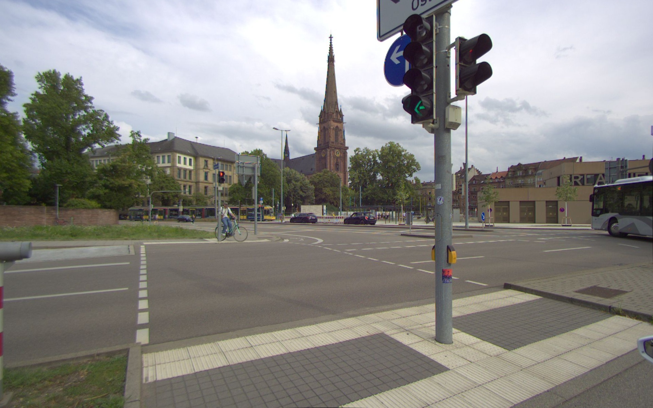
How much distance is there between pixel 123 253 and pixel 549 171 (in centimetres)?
5312

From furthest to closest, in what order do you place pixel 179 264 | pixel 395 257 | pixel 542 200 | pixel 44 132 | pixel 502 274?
pixel 44 132 → pixel 542 200 → pixel 395 257 → pixel 179 264 → pixel 502 274

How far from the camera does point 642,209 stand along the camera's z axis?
16.0 meters

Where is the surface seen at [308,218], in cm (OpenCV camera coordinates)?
(-266, 142, 4302)

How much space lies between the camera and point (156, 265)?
25.7 ft

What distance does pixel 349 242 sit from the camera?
43.2ft

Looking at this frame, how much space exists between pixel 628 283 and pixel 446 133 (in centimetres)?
511

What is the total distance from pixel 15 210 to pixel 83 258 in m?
36.2

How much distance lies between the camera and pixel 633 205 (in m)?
18.0

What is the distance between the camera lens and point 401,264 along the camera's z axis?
8.41 m

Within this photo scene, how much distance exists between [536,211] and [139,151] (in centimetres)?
6295

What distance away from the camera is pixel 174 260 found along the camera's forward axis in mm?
8542

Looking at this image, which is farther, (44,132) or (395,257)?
(44,132)

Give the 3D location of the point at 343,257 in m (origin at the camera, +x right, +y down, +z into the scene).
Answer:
(0.41, 1.38, 9.43)

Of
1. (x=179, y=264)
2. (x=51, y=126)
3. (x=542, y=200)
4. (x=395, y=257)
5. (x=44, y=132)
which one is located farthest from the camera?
(x=44, y=132)

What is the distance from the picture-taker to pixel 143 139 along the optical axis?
58.5 metres

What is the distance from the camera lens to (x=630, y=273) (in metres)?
6.94

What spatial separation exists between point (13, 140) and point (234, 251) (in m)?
37.3

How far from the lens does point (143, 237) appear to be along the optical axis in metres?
14.9

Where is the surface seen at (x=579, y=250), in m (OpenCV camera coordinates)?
(8.53, 1.44, 11.44)

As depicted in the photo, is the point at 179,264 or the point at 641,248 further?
the point at 641,248

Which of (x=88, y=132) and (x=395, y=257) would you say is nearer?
(x=395, y=257)

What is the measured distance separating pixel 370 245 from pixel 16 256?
10.5 meters
